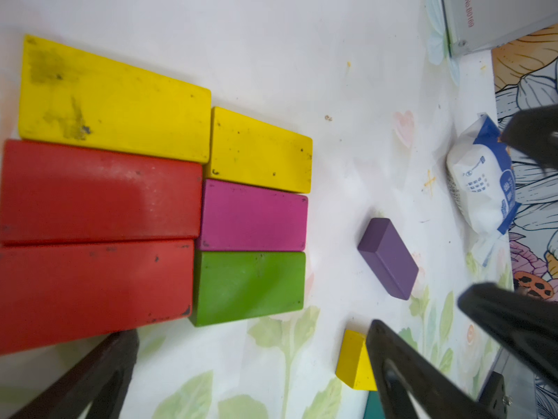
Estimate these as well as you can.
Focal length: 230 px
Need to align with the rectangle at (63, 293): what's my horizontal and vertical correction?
0.061 m left, 0.030 m up.
